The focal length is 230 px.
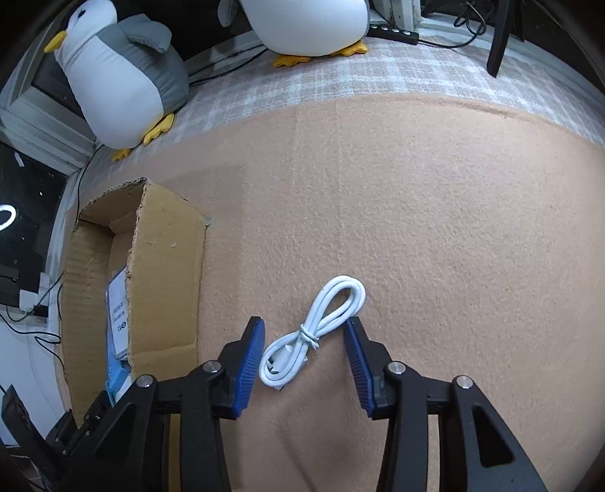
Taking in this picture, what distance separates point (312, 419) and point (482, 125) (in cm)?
24.6

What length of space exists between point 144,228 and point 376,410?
0.14 metres

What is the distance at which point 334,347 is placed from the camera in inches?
4.96

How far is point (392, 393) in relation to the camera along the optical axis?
0.216 ft

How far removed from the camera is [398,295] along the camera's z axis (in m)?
0.12

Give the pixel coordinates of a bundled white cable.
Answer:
(313, 329)

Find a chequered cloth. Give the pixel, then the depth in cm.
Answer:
[378, 79], 15.6 cm

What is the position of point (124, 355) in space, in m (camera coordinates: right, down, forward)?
(-0.133, 0.069, 0.125)

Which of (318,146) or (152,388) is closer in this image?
(152,388)

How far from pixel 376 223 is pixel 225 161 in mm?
135

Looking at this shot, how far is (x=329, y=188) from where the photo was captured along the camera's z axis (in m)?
0.15

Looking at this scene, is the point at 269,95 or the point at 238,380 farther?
the point at 269,95

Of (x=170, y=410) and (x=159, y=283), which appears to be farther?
(x=159, y=283)

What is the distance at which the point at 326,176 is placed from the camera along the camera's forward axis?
148 millimetres

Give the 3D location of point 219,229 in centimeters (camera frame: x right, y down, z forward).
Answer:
(-6.3, -2.4, 16.5)

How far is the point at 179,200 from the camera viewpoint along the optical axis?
0.14m

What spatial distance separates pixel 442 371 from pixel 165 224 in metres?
0.18

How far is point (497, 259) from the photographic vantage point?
0.346ft

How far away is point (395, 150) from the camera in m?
0.14

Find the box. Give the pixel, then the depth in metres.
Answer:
(166, 273), 0.124 metres
